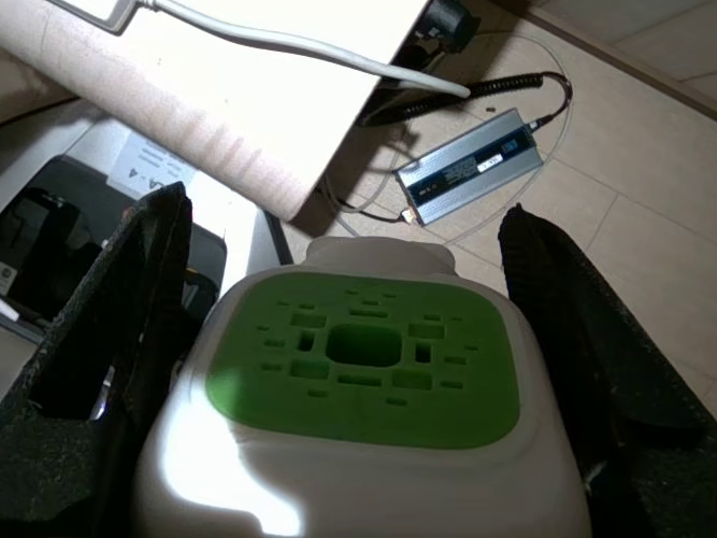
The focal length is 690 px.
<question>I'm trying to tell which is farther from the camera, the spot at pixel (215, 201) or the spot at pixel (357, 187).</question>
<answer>The spot at pixel (357, 187).</answer>
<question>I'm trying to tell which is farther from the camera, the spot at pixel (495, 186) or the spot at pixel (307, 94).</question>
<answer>The spot at pixel (495, 186).</answer>
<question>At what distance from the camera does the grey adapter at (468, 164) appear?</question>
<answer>1.103 m.</answer>
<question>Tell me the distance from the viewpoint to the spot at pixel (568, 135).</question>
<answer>1.123 m.</answer>
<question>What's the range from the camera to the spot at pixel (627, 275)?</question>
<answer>1.150 m.</answer>
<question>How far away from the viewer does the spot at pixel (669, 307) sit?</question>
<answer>1.157 m.</answer>
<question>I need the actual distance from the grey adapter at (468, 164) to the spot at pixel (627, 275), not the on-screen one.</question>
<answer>0.313 m.</answer>
